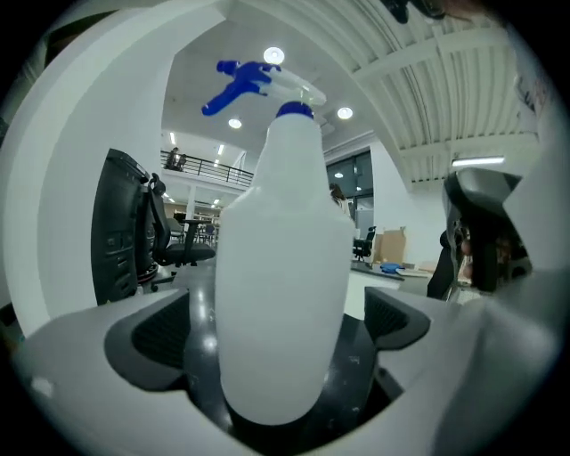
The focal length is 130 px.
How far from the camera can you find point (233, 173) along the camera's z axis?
5804 millimetres

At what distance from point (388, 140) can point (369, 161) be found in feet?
11.58

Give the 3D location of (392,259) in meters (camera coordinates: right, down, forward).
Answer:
(3.152, 0.956, 3.271)

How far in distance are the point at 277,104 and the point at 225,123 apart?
2.31 meters

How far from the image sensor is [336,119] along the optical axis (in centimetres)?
399.2

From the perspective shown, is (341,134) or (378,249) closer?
(378,249)

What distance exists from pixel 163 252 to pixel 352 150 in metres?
6.20

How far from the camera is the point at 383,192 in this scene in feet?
12.26

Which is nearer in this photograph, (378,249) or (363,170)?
(378,249)

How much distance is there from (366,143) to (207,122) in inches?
251.00

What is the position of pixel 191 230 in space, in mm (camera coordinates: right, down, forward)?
(-790, 27, 1002)

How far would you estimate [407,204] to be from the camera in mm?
3146

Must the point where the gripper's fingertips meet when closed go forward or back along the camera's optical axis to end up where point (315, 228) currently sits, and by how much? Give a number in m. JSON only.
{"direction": "back", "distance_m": 0.031}

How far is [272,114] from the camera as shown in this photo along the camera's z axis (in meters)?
4.12

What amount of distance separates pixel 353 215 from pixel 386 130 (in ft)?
12.62

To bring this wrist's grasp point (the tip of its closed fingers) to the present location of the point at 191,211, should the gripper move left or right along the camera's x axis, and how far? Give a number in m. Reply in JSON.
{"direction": "left", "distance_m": 3.794}

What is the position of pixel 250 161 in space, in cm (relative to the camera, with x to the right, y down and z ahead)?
(-167.3, -322.9, 613.3)

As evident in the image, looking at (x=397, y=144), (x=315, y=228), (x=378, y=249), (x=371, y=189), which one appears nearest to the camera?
(x=315, y=228)

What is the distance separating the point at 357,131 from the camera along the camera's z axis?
4.15 meters

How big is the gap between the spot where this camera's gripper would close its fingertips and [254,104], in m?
5.77

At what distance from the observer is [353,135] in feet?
14.09

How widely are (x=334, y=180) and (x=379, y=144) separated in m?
2.42

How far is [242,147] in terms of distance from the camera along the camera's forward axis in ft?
19.59

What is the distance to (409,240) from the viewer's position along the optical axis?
3049mm

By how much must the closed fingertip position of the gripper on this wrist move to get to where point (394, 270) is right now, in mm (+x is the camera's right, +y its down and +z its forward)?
(563, 171, 454)

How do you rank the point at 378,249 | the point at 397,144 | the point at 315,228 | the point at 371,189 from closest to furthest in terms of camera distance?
the point at 315,228, the point at 397,144, the point at 378,249, the point at 371,189
